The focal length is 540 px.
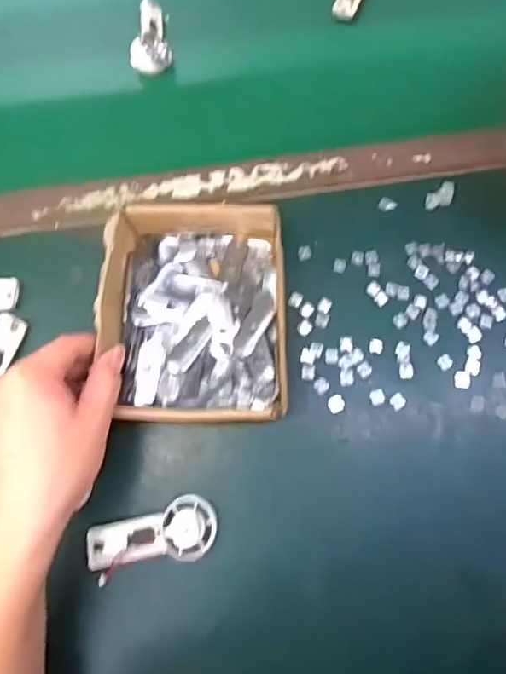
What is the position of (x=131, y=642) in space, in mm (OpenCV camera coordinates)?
(-90, 221, 444)

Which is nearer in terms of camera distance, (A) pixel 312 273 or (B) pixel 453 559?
(B) pixel 453 559

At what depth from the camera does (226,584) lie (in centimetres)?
45.2

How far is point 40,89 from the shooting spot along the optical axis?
58.0 centimetres

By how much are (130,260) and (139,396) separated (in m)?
0.115

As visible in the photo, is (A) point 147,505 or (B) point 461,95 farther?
(B) point 461,95

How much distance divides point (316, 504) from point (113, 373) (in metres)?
0.189

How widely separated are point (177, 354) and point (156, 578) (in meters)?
0.169

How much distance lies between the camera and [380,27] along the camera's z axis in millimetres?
542

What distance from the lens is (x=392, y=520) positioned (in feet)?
1.446

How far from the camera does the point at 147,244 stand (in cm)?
47.0

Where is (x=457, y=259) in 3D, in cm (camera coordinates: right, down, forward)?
(18.2, -7.1, 47.6)

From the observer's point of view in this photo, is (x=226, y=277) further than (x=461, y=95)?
No

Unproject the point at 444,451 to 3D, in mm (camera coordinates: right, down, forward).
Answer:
(151, 87, 449)

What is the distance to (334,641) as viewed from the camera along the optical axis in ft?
1.416

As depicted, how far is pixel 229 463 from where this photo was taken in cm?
45.5

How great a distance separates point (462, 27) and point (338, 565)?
523 mm

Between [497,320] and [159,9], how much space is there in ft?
1.526

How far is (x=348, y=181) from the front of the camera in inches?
19.56

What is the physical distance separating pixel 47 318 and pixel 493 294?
390 millimetres

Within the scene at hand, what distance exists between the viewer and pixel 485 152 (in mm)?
494
